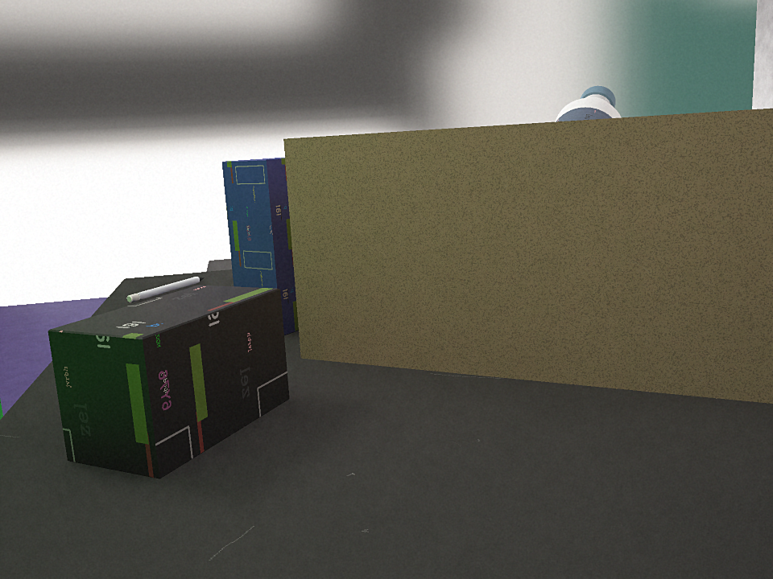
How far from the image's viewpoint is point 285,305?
2.080ft

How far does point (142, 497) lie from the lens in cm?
34.8

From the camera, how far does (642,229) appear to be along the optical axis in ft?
1.424

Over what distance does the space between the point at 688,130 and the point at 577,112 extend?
14.6 centimetres

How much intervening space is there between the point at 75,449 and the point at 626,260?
13.31 inches

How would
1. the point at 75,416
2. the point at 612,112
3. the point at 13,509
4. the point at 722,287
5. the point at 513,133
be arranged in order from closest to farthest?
1. the point at 13,509
2. the point at 75,416
3. the point at 722,287
4. the point at 513,133
5. the point at 612,112

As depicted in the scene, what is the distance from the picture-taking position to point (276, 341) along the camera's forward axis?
456 mm

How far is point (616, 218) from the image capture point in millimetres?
440

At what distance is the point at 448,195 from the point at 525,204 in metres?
0.053

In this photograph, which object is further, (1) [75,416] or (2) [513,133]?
(2) [513,133]

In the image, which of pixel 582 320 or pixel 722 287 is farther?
pixel 582 320

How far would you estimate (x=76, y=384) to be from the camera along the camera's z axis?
0.378 m

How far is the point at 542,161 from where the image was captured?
45.2 cm

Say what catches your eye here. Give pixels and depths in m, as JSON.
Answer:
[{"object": "box", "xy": [168, 376], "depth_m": 0.369}]

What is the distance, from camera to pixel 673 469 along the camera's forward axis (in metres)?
0.347

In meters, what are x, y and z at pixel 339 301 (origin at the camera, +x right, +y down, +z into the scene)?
(-0.035, 0.009, 0.539)

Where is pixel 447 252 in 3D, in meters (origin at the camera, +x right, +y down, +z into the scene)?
(0.042, -0.025, 0.493)

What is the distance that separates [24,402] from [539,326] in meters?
0.357
